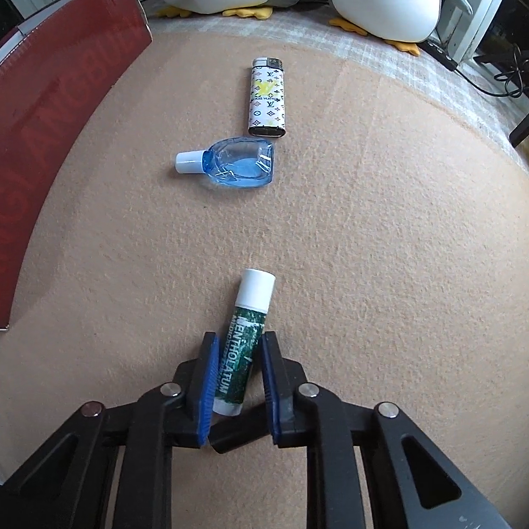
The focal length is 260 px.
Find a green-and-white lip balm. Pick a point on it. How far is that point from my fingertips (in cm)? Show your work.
Where the fingertips would meet: pixel (240, 344), depth ≈ 12.9 cm
Green-and-white lip balm: pixel (255, 292), depth ≈ 11.8 cm
Ahead = object depth - fingertip depth = 11.8 - 12.9 = -1.1 cm
Right of the fingertips ≈ 0.6 cm
Down from the fingertips ≈ -2.7 cm
Total distance = √(ahead² + right² + down²) = √((-1.1)² + 0.6² + (-2.7)²) = 3.0 cm
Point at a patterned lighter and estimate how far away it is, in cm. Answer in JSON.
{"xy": [267, 93], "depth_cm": 14.4}
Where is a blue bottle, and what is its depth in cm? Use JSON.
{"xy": [241, 162], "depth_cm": 13.6}
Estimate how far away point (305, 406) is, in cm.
7.2
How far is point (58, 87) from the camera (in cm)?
12.1
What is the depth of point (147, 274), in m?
0.139
